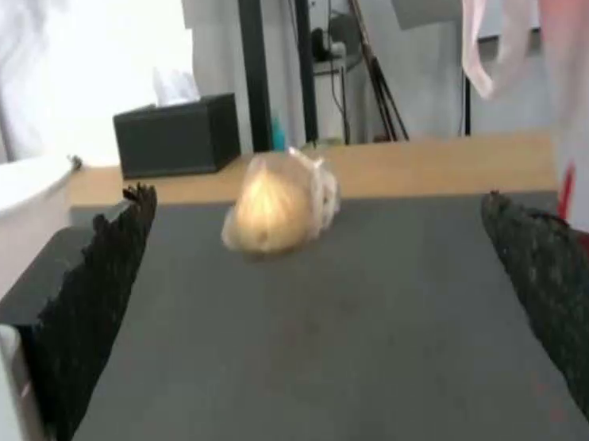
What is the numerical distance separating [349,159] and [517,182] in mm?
251

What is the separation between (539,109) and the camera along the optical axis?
2534mm

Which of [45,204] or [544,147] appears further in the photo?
[544,147]

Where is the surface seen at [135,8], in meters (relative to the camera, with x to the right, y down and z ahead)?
(-0.331, -0.332, 0.785)

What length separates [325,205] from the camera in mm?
424

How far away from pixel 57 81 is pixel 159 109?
38.0cm

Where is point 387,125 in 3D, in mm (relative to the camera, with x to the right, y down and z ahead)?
(627, -478, 2607)

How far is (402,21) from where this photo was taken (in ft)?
6.169

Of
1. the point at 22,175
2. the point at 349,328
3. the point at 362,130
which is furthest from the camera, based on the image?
the point at 362,130

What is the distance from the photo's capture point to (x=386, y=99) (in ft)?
8.731

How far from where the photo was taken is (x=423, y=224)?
15.91 inches

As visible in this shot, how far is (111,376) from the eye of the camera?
0.913ft

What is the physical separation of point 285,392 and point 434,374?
9.1 centimetres

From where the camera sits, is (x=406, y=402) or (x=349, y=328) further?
(x=349, y=328)

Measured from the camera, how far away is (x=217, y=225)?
18.76 inches

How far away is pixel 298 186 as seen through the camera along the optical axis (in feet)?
1.310

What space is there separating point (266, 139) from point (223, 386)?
69.9 centimetres

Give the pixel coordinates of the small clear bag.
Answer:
(282, 204)
